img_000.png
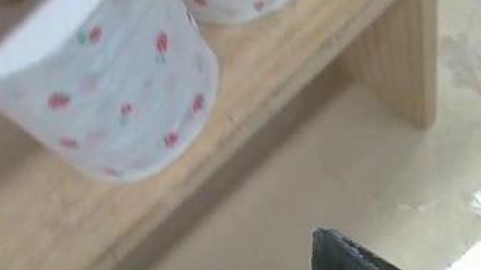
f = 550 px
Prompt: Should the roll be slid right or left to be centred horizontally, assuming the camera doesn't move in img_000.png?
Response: Right.

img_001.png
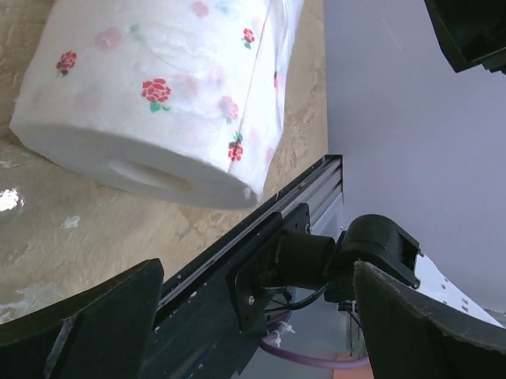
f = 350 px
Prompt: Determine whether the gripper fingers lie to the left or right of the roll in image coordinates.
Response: Right.

